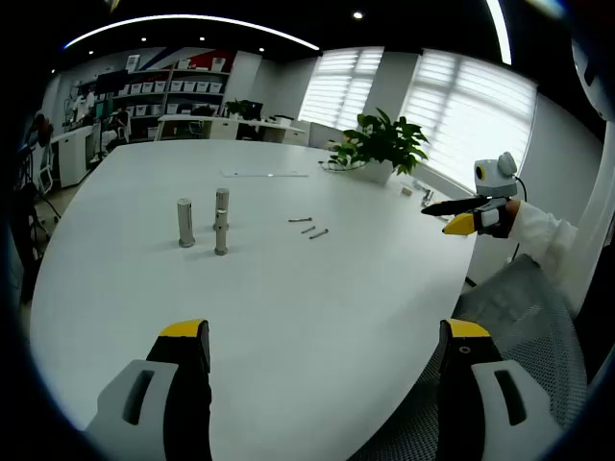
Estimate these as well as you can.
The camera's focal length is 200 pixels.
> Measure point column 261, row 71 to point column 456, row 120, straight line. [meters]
4.71 meters
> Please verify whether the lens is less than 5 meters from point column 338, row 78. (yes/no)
Yes
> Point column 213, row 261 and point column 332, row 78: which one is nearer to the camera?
Point column 213, row 261
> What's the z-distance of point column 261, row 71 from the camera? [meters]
3.84 meters
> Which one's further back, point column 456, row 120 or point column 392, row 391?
Point column 456, row 120
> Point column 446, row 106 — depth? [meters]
1.88 meters
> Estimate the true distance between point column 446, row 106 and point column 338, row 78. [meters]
2.40 meters
